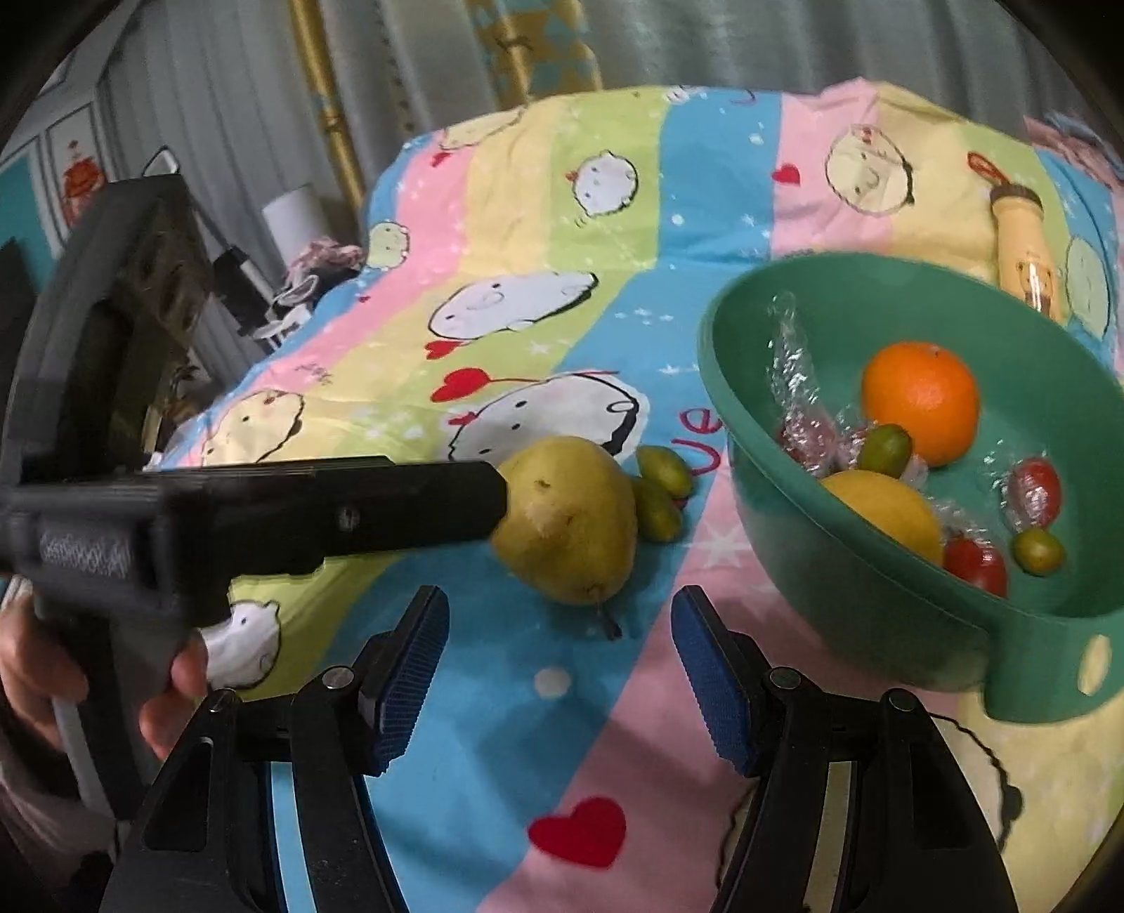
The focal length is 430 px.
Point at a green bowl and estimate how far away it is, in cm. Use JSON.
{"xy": [731, 421], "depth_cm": 10.0}
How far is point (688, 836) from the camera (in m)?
0.088
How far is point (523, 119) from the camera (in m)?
0.403
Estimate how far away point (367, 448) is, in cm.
26.5
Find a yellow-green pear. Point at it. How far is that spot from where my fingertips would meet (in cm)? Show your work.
Where the fingertips would meet: pixel (561, 599), depth ≈ 12.9 cm
Yellow-green pear: pixel (570, 520), depth ≈ 13.0 cm
Forward = object depth − fingertip depth = 13.0 − 12.9 = 0.1 cm
Right of the fingertips ≈ 0.2 cm
Down from the fingertips ≈ -2.4 cm
Total distance = √(forward² + right² + down²) = √(0.1² + 0.2² + (-2.4)²) = 2.4 cm
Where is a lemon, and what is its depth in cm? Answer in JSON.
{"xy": [886, 506], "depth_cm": 9.8}
